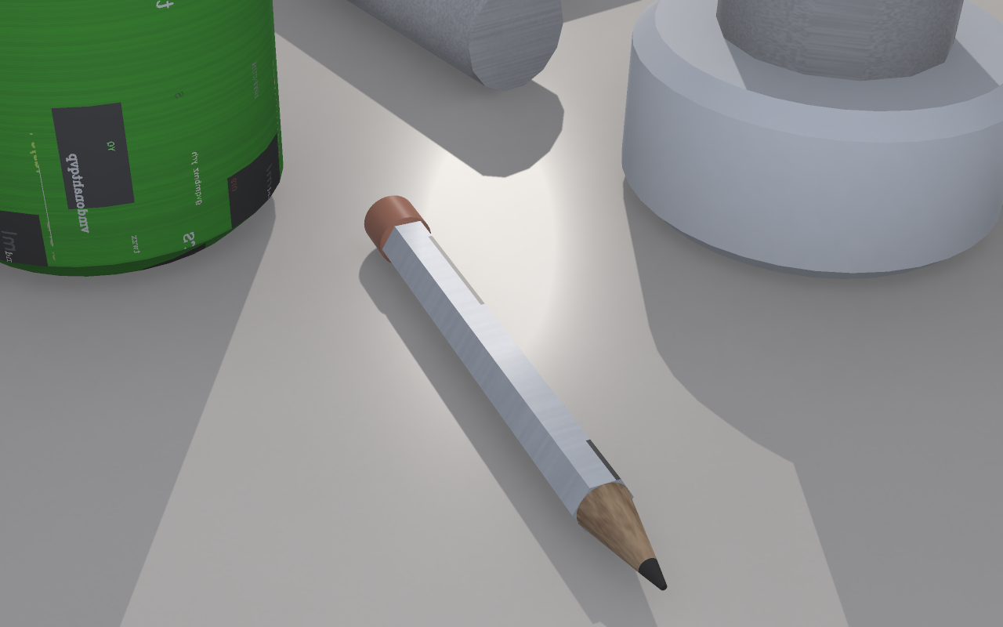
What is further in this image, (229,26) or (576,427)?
(229,26)

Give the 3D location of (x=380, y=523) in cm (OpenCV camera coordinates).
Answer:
(-1.8, 3.1, 20.8)

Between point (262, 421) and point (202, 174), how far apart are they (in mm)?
51

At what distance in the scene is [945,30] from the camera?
25.8 cm

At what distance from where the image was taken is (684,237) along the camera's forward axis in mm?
276

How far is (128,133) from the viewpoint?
0.238 metres

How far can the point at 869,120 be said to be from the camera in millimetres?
245

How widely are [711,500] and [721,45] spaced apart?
3.71 inches

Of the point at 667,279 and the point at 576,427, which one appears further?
the point at 667,279

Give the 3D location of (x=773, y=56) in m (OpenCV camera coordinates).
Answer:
(0.050, -0.047, 0.259)

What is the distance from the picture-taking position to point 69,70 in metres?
0.229

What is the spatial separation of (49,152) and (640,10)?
0.585 feet

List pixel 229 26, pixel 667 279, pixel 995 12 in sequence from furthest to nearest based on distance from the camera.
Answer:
pixel 995 12, pixel 667 279, pixel 229 26

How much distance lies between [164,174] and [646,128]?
3.57 inches

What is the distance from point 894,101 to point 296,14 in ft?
0.548

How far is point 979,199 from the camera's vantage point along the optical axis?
0.261 metres

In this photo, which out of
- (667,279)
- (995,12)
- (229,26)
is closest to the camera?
(229,26)

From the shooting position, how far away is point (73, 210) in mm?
243

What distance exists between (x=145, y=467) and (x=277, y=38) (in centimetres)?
15.7

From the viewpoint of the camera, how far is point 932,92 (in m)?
0.252

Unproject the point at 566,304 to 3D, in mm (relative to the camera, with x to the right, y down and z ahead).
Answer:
(12, -2, 256)

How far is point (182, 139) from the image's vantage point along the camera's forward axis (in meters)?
0.244
